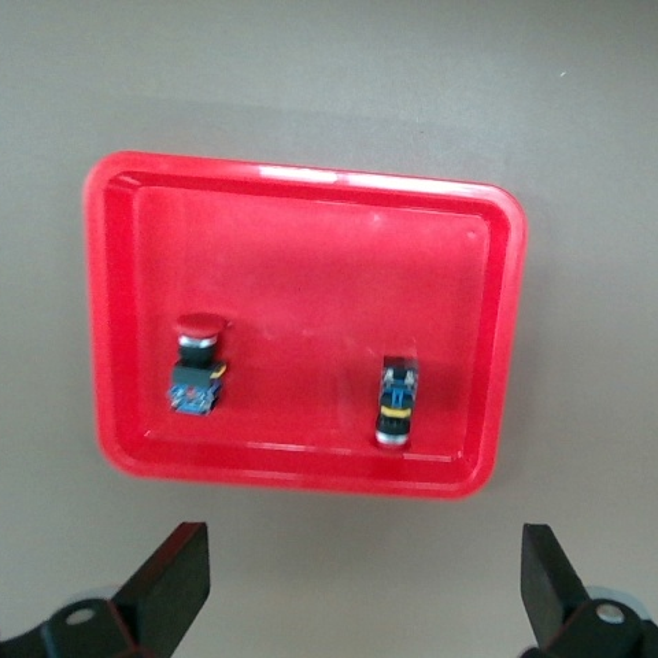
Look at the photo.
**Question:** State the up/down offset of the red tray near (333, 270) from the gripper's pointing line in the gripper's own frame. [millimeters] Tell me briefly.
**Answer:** Offset is 91 mm up.

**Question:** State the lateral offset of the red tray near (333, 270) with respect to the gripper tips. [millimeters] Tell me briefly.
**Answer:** That's 45 mm left.

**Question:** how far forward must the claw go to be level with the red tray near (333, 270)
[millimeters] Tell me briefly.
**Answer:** 279 mm ahead.

